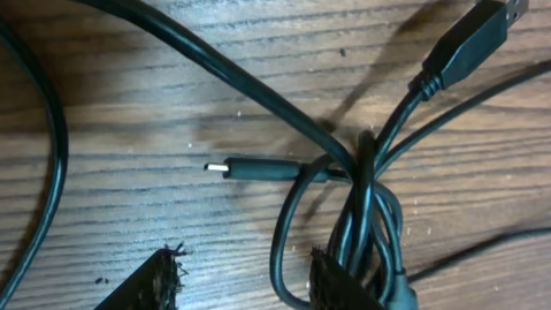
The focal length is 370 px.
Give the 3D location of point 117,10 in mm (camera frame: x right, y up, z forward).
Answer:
(-43, 39, 96)

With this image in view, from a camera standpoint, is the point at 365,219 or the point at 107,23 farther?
the point at 365,219

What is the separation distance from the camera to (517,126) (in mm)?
180

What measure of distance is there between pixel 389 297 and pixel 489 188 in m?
0.077

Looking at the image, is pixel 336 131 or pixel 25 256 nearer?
pixel 25 256

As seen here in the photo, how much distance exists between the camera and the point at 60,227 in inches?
4.61

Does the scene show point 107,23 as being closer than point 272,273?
Yes

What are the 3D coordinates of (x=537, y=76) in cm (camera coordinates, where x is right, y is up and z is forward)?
(11.6, 3.5, 17.2)

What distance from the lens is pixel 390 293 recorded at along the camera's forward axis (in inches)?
6.34

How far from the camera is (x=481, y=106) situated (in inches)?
6.54

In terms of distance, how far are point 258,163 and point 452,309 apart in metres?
0.159

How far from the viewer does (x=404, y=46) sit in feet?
0.458

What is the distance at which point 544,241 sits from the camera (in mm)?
227

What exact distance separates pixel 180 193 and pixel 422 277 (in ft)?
0.450

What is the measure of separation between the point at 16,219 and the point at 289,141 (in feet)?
0.303

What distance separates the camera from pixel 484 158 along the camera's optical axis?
0.180 meters

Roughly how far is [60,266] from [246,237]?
0.066 m

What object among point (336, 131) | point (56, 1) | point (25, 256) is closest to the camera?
point (56, 1)

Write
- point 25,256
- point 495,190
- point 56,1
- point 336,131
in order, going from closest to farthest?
point 56,1, point 25,256, point 336,131, point 495,190

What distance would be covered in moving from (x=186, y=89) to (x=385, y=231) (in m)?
0.104

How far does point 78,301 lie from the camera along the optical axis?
13.0cm

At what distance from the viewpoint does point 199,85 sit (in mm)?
116

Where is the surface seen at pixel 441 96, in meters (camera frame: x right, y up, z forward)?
(0.067, 0.024, 0.155)
